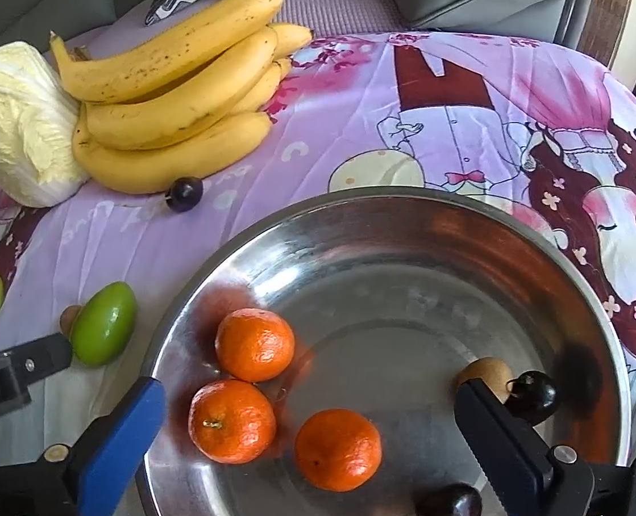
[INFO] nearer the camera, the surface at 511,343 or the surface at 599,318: the surface at 599,318
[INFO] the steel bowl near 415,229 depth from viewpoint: 0.175 m
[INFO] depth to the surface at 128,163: 0.230 m
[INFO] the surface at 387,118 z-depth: 0.243 m
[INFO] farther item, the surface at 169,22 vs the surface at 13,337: the surface at 169,22
